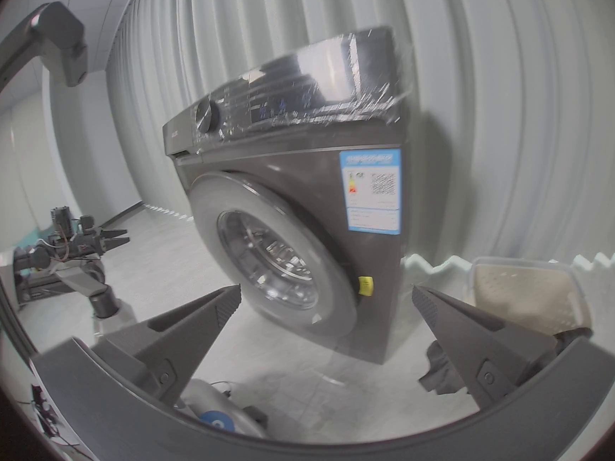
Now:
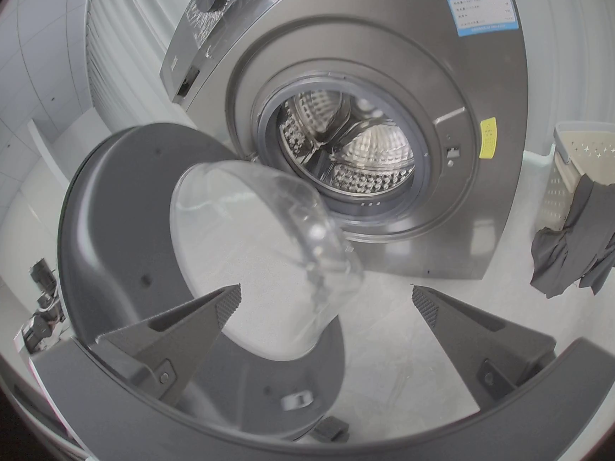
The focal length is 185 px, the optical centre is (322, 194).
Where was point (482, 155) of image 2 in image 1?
[361, 293]
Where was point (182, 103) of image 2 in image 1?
[174, 160]
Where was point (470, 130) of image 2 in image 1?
[354, 277]
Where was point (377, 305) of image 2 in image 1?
[290, 363]
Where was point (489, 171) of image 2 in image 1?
[371, 302]
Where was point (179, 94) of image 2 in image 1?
[174, 155]
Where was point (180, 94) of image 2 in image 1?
[174, 155]
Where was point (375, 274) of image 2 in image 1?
[296, 337]
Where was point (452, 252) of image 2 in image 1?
[352, 340]
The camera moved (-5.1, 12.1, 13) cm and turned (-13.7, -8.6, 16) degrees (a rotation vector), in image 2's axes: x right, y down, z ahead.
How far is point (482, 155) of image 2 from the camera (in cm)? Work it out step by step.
Match in image 1: (361, 293)
Lens distortion: too large to triangulate
Depth by eye ≈ 18.9 cm
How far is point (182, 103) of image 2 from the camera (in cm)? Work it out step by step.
Match in image 1: (174, 160)
Lens distortion: too large to triangulate
Depth by eye ≈ 34.1 cm
